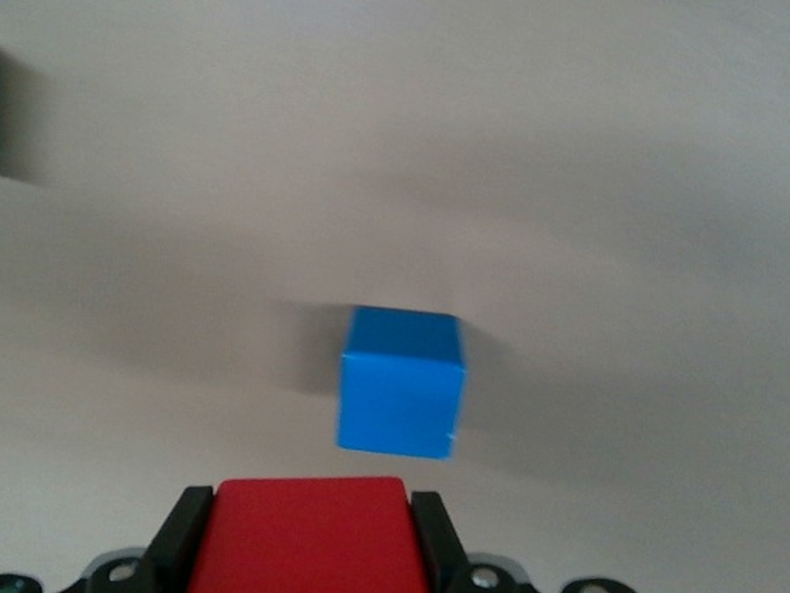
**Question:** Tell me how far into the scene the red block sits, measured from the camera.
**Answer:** approx. 4.9 inches

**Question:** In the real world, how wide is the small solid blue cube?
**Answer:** approx. 1.9 inches

